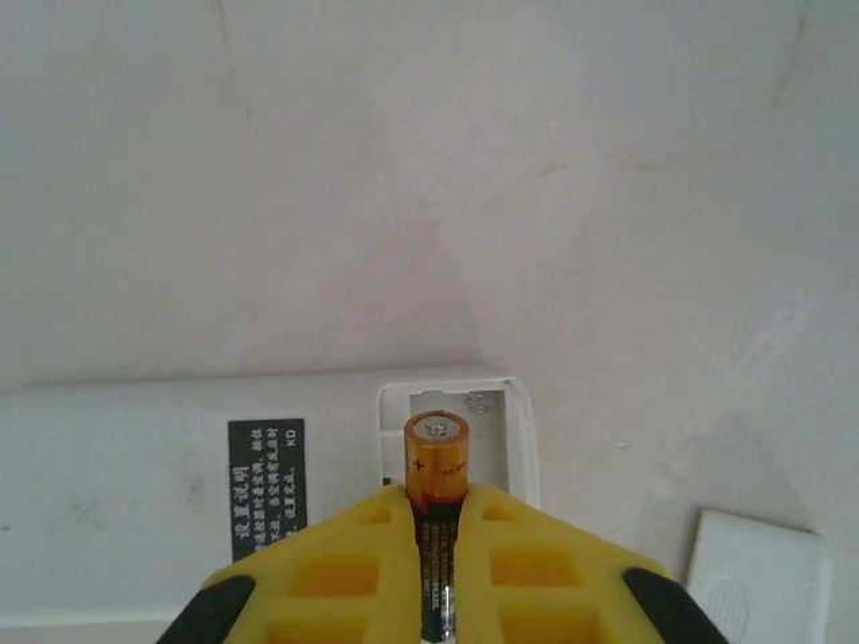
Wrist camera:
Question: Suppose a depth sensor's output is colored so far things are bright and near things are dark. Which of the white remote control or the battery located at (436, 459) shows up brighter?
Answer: The white remote control

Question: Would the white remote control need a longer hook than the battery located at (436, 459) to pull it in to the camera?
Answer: Yes

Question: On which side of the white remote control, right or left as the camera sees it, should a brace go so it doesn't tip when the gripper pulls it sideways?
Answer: Right

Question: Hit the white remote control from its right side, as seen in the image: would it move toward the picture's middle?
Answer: No

